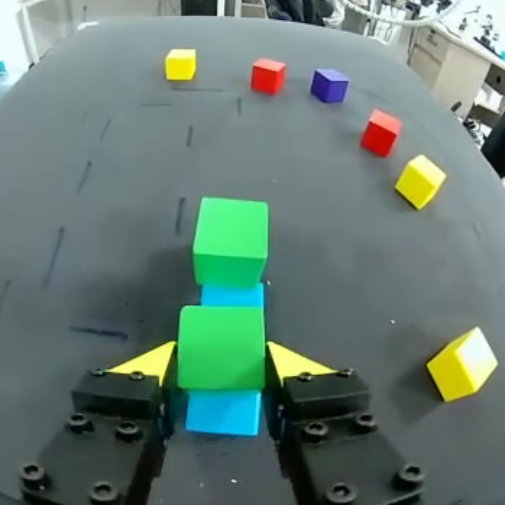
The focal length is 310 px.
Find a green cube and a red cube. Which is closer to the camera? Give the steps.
Green cube: at (222, 339), depth ~ 9.6 cm
Red cube: at (378, 138), depth ~ 25.0 cm
Depths: 9.6 < 25.0
Closer to the camera: green cube
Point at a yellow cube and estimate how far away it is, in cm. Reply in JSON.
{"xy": [420, 181], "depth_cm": 20.7}
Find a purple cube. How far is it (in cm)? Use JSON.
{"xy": [330, 86], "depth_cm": 29.4}
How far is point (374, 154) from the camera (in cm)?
26.1
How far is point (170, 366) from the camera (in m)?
0.091
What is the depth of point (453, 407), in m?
0.124
